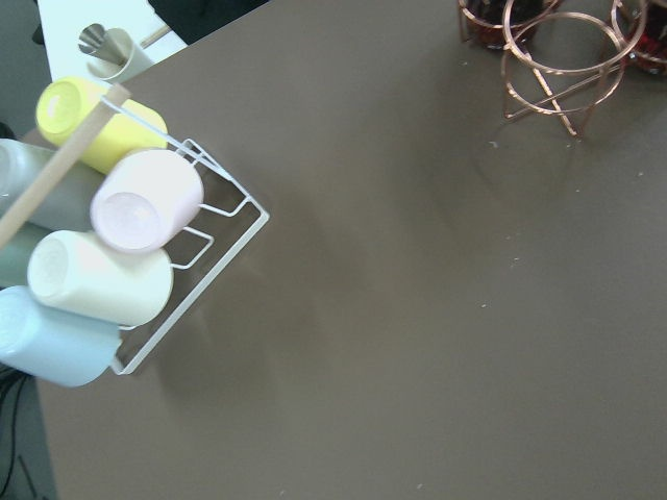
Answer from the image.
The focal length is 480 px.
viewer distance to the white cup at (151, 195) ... 347 mm
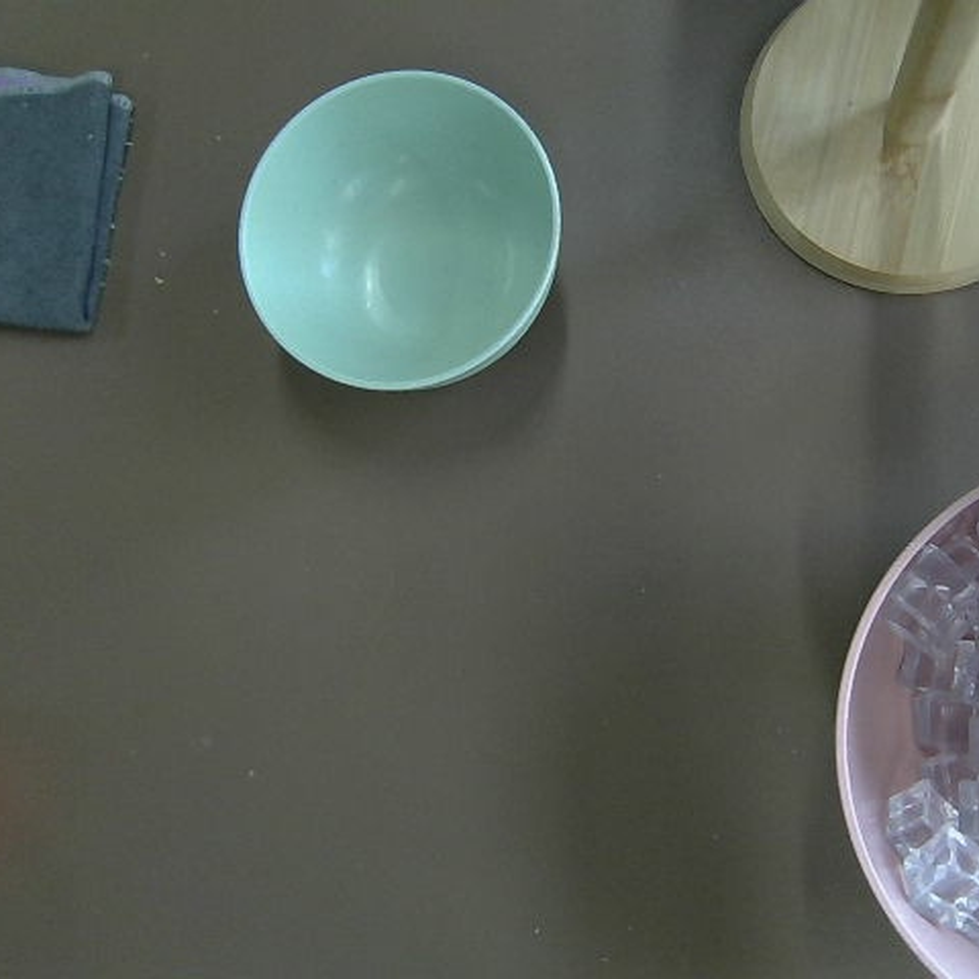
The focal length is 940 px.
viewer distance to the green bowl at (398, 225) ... 429 mm
